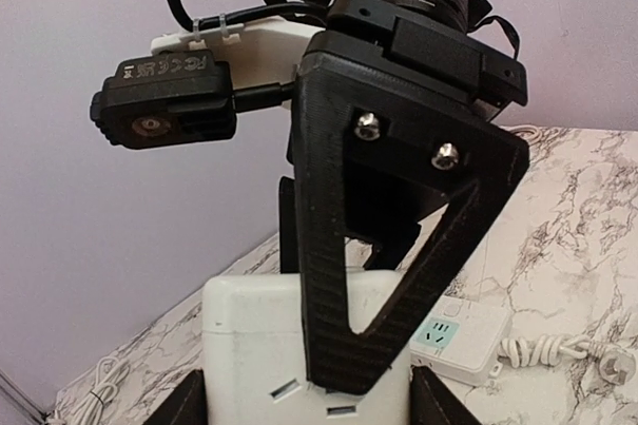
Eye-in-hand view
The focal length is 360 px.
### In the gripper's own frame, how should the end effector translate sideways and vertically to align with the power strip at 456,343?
Right by 13.7 centimeters, down by 15.5 centimeters.

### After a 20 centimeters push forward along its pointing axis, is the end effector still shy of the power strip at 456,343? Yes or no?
No.

